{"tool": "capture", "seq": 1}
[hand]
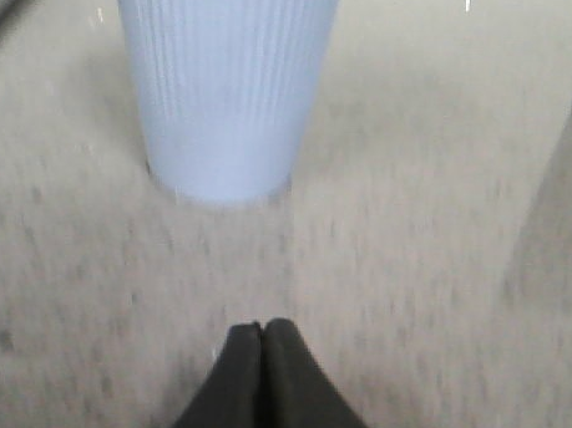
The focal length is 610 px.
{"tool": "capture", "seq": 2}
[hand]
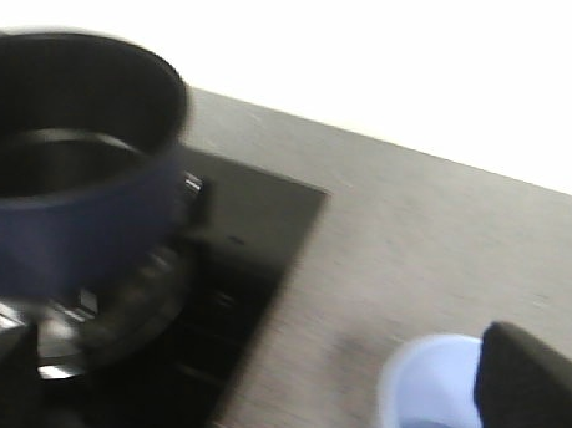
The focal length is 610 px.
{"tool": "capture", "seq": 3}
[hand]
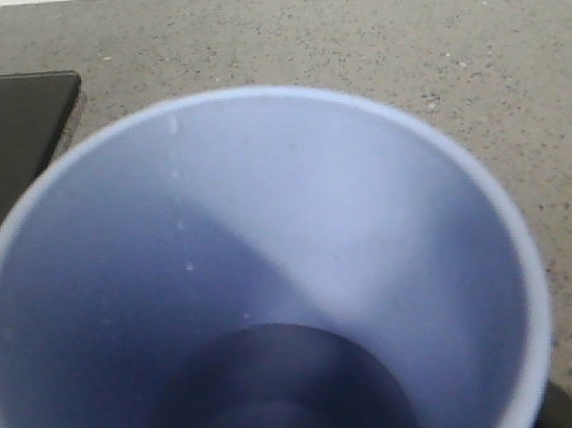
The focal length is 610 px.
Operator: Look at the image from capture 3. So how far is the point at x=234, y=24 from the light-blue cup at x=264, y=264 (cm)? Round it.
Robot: about 29cm
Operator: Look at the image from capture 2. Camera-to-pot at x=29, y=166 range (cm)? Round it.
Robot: about 40cm
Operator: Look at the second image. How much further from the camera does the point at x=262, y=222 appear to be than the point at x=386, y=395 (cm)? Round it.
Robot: about 20cm
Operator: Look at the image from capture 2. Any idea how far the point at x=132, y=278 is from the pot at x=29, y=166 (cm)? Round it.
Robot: about 10cm
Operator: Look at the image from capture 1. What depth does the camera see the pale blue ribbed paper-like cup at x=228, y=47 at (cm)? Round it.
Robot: about 18cm
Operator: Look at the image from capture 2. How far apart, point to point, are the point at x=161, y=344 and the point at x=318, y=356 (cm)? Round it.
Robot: about 10cm
